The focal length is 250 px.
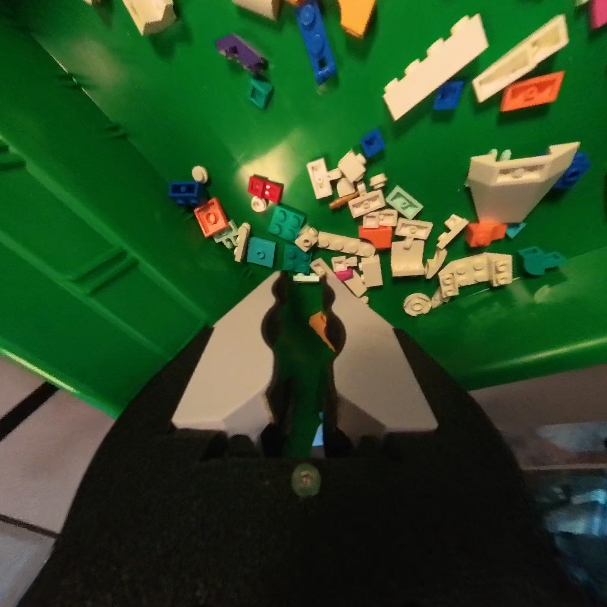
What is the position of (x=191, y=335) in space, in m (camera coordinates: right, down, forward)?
(-0.053, 0.015, 0.119)

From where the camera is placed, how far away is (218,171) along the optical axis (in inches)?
5.11

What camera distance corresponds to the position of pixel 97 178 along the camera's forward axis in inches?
4.31

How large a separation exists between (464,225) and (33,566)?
2820 mm

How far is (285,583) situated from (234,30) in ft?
0.52

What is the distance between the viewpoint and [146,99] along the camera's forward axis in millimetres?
116

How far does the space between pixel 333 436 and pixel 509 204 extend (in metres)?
0.14

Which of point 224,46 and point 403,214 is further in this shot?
point 403,214

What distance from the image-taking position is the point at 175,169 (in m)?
0.13

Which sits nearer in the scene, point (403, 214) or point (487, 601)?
point (487, 601)

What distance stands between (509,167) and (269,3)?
0.10 metres

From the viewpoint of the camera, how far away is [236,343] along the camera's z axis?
88mm

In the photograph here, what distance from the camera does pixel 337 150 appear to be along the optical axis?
0.12 m

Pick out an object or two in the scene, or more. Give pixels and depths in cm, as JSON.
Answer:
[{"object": "pale green plate", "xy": [306, 278], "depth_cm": 15.3}, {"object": "white wedge", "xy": [512, 184], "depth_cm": 9.9}, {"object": "long white brick", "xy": [435, 65], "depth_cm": 8.8}, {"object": "blue plate", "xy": [315, 39], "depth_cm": 9.1}]

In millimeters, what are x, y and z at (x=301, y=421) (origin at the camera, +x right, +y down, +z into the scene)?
(-1, 72, 155)

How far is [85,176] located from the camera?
0.11 metres

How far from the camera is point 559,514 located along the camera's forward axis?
1845 millimetres

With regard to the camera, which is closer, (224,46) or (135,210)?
(224,46)
